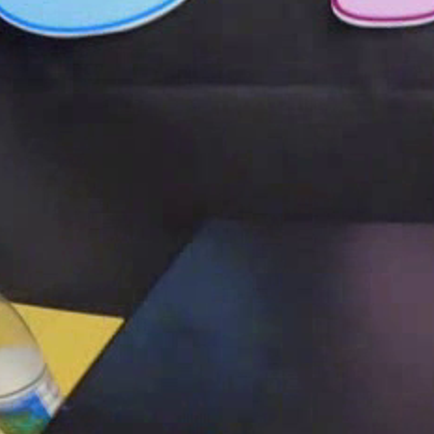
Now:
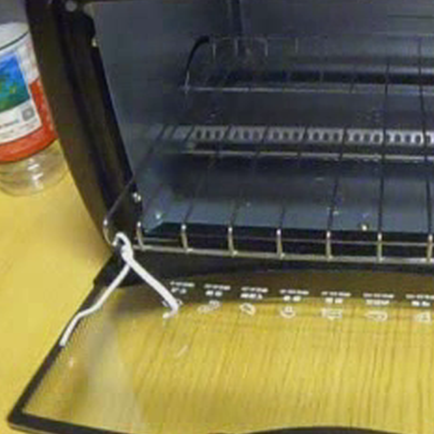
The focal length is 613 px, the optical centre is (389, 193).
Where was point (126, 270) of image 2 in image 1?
out of view
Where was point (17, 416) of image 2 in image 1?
out of view
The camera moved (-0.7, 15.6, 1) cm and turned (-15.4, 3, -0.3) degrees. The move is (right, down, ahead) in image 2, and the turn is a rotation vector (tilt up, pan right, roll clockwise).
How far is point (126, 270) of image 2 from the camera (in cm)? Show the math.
In image 1: out of view, so can't triangulate
Depth ~ 26.5 cm
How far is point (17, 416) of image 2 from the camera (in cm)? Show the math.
In image 1: out of view, so can't triangulate
Depth ~ 23.0 cm
